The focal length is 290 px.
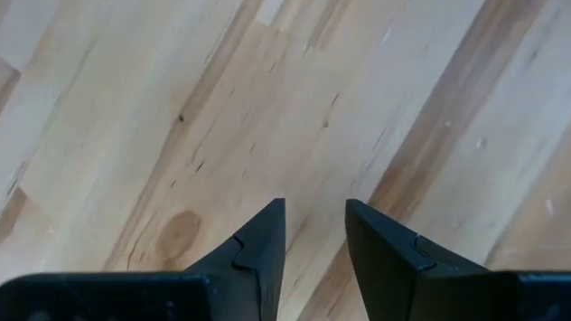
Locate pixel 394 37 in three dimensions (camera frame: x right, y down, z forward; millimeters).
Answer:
(45, -50, 119)

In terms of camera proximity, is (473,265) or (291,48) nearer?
(473,265)

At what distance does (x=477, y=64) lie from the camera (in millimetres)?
108

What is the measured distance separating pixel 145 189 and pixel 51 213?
0.210ft

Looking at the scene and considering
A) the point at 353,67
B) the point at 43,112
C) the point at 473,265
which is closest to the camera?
the point at 473,265

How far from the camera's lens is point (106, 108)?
16.1cm

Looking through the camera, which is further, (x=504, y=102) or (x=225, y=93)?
(x=225, y=93)

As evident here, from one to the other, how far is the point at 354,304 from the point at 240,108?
9.5cm

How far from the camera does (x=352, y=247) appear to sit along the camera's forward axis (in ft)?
0.312

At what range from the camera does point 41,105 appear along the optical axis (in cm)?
17.7

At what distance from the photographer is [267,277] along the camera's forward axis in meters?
0.067

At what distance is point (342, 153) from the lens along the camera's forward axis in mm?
119

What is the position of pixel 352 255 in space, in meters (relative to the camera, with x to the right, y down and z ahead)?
(0.022, 0.031, 0.095)

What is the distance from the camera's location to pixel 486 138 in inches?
4.09

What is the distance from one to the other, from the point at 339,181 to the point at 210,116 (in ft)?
0.223

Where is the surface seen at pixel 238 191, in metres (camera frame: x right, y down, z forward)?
(-0.021, 0.014, 0.131)

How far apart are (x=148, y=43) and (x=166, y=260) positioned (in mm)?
113

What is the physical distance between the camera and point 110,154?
15.6 centimetres

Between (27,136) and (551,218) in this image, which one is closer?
(551,218)

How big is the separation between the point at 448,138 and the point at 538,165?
1.15 inches

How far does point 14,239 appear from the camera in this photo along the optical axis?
16.9 centimetres

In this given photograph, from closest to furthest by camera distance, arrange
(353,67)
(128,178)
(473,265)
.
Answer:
(473,265) < (353,67) < (128,178)

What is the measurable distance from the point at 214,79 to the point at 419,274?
122mm
